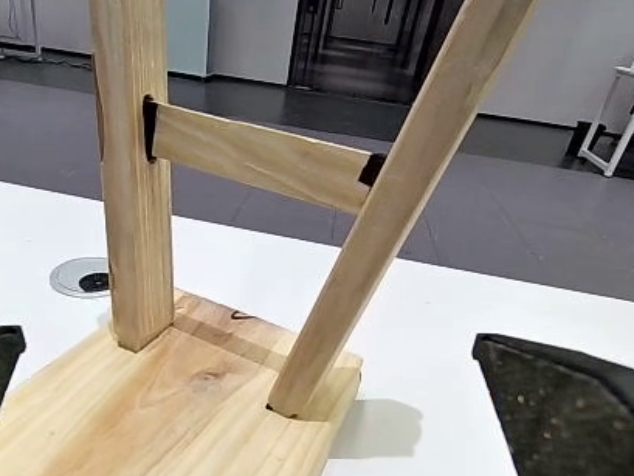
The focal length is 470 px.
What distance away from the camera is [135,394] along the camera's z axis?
20.8 cm

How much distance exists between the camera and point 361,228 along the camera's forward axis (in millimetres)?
195

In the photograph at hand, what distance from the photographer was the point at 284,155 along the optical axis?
0.21 m

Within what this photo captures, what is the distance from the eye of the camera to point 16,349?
0.08 meters

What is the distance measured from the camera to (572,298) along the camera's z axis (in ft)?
1.47

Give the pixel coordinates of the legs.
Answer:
(134,124)

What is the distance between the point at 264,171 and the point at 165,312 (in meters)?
0.10

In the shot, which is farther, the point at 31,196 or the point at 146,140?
the point at 31,196

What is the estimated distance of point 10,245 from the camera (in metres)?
0.35

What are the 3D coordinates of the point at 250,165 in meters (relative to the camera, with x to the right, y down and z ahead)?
(-0.030, -0.032, 0.215)

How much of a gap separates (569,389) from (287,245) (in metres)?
0.38

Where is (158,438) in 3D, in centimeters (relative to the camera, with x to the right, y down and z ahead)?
(-6.8, 8.7, 18.8)

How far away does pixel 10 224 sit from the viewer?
1.252ft

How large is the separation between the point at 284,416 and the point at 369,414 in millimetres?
65

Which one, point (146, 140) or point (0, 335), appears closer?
point (0, 335)

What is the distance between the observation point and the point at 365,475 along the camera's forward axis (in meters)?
0.22

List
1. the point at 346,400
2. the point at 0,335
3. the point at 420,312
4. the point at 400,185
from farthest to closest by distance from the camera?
the point at 420,312, the point at 346,400, the point at 400,185, the point at 0,335

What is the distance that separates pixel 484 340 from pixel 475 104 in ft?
0.33
